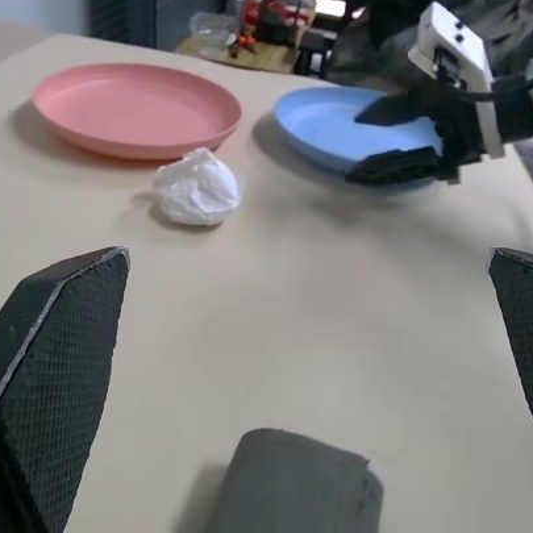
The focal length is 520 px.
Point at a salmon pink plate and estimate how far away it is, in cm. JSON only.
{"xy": [121, 111], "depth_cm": 49.9}
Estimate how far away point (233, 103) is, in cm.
51.9
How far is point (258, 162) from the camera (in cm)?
46.5
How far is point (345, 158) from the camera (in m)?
0.443
